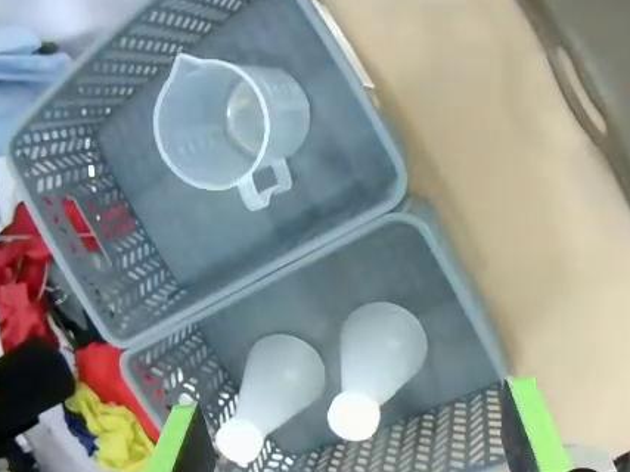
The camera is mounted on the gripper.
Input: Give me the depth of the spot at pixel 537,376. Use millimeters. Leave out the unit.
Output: 485
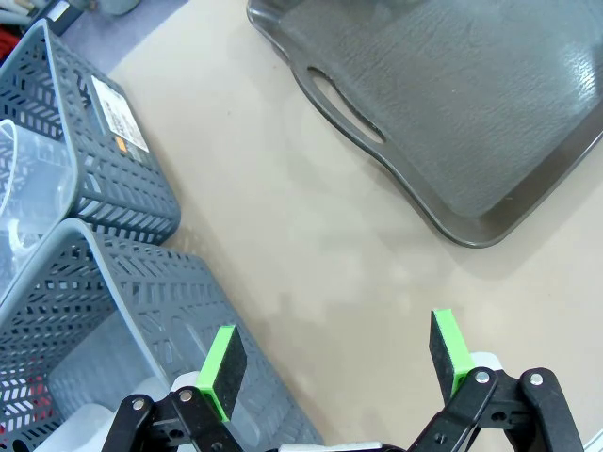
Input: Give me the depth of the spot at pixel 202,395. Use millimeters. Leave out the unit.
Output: 95
